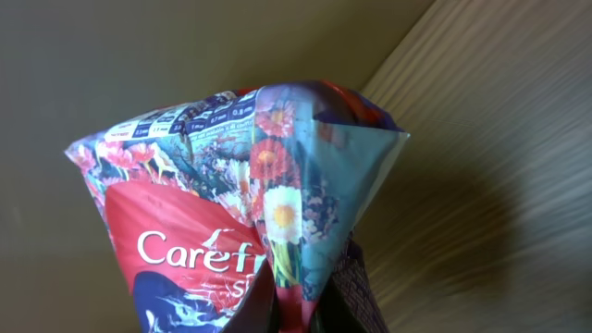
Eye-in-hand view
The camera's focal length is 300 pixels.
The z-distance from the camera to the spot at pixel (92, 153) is 0.107 m.
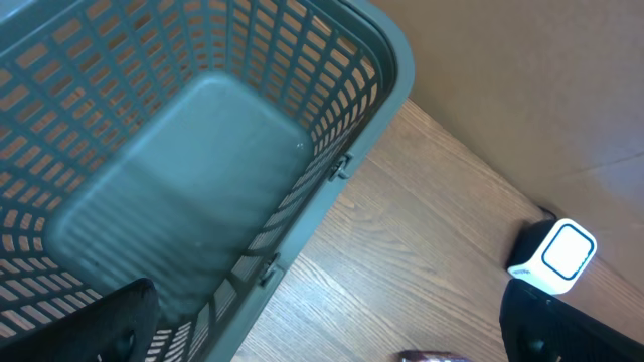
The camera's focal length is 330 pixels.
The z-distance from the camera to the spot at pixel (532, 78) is 0.495 m.
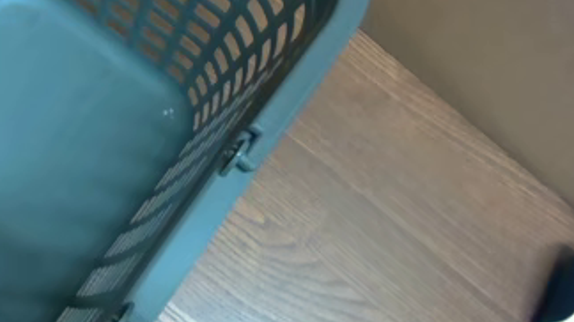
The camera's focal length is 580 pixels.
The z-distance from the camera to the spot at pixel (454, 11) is 0.621 m.
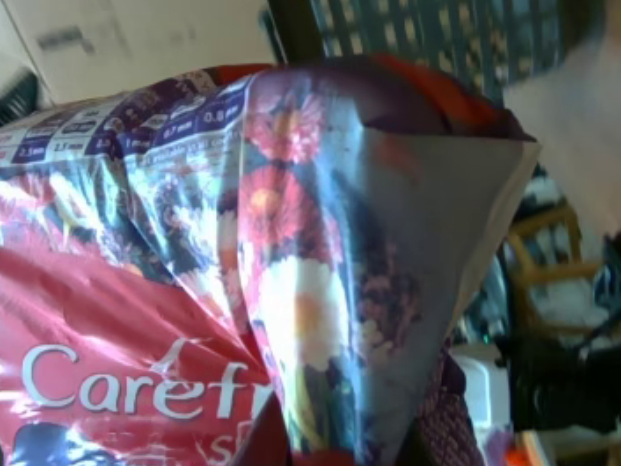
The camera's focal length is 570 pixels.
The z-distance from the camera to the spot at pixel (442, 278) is 0.070 m.
